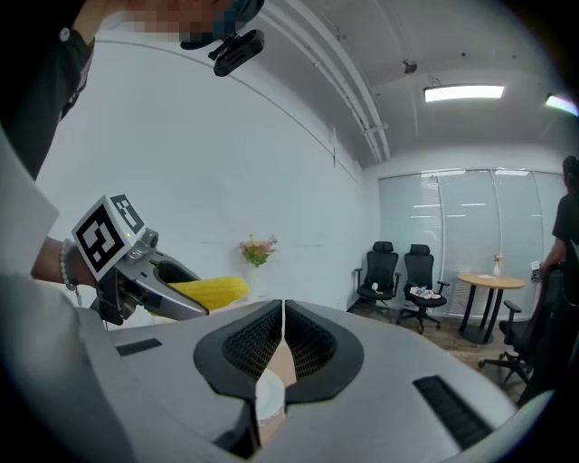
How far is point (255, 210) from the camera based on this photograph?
759 millimetres

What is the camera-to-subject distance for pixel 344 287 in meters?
1.64

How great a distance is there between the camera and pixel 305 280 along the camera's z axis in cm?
107.0

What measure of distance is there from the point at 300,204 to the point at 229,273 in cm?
69.2

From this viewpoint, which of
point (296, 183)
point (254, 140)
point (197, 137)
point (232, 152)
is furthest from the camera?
point (296, 183)

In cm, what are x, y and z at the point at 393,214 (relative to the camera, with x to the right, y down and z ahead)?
(174.7, -28.7, 191.9)

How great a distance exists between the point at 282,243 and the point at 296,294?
42.8cm

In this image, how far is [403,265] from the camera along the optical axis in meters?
1.72

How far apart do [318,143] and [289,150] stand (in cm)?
50.7

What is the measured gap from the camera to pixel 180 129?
17.76 inches

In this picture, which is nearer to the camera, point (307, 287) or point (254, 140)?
point (254, 140)

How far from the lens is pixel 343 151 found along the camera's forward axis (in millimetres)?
1673

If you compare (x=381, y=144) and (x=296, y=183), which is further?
(x=381, y=144)

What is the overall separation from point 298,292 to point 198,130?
1215 mm

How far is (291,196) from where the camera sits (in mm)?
959

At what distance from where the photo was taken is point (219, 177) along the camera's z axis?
2.006ft

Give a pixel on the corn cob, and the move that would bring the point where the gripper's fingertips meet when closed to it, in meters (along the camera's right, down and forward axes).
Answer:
(211, 292), offset (-0.095, 0.028, 0.054)

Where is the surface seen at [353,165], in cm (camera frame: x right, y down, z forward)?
(103.8, -104.5, 190.7)
